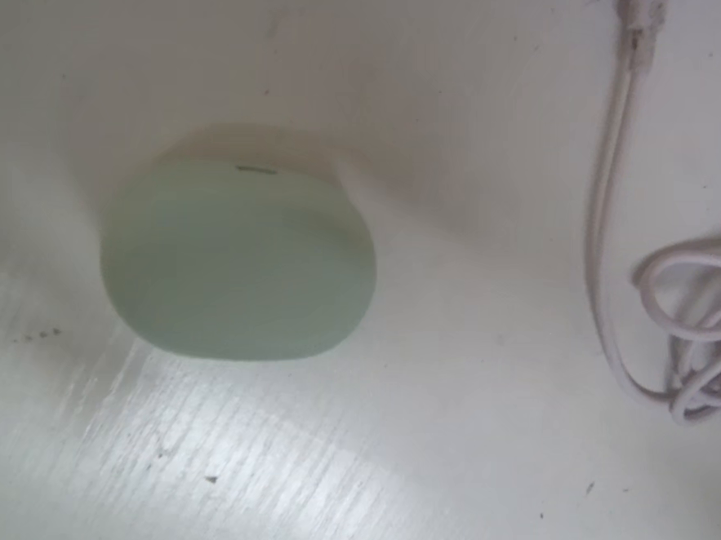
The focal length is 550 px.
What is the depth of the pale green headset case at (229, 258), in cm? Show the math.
Real span: about 5.6 cm
Edges: (102, 250), (375, 268)
Apparent span = sqrt((375 - 102)^2 + (268 - 250)^2) = 274 px
Depth = focal length * real span / apparent span = 550 * 5.6 / 274 = 11.2 cm
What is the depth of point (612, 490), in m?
0.204
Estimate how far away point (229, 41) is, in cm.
12.3
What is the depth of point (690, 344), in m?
0.185
